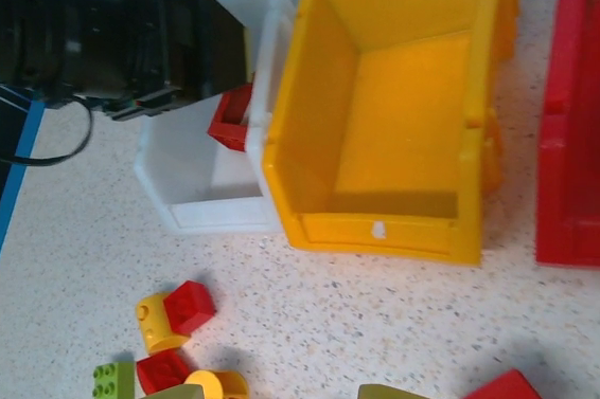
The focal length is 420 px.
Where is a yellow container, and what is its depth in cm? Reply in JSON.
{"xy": [384, 145], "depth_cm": 29.4}
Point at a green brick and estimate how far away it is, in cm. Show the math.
Location: (113, 378)
Endpoints: (94, 387), (134, 387)
Size in pixels = 134 − 94 = 40 px
Physical size ≈ 3.4 cm
Depth = focal length × physical size ÷ size in pixels = 420 × 3.4 ÷ 40 = 35.7 cm
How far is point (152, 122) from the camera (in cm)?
32.8
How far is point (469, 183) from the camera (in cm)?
19.2
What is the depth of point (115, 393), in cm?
35.8
